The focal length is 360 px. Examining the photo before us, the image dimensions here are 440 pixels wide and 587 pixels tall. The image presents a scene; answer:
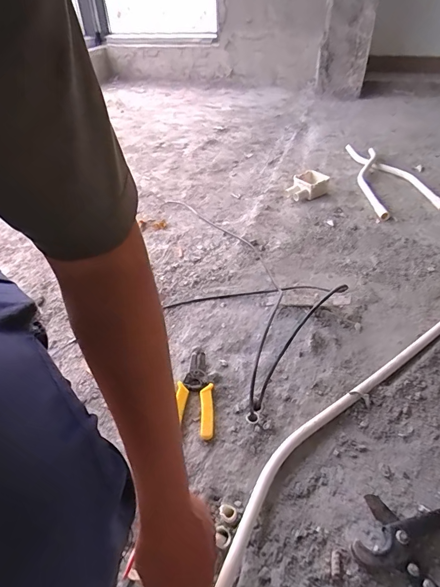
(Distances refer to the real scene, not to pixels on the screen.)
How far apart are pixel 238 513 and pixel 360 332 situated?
1.231ft

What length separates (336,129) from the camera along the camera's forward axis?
164.5cm

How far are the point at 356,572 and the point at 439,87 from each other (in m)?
2.229

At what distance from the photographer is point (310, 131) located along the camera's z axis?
165.4cm

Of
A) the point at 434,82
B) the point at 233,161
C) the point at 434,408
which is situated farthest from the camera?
the point at 434,82

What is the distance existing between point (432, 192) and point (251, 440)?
0.898m

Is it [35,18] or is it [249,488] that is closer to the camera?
[35,18]

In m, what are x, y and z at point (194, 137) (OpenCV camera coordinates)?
(-0.124, -0.754, 1.740)

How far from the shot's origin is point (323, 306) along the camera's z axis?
0.694 metres

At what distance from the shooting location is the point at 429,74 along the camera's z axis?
187.5cm

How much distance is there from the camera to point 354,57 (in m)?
1.995

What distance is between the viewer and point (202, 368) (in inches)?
24.19

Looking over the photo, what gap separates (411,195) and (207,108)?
5.077ft

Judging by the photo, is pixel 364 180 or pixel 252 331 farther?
pixel 364 180

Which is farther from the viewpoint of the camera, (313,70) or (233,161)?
(313,70)

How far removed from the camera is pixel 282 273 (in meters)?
0.813

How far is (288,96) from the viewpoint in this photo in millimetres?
2129

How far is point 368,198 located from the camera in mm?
1053

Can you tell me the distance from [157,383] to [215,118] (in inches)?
79.06

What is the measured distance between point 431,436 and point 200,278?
1.735ft

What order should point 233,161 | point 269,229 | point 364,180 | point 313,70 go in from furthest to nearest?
point 313,70 > point 233,161 > point 364,180 > point 269,229

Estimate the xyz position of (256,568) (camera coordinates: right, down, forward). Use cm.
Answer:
(4.2, 31.0, 40.6)

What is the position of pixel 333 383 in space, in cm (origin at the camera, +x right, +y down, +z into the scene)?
(18.4, 14.5, 58.2)
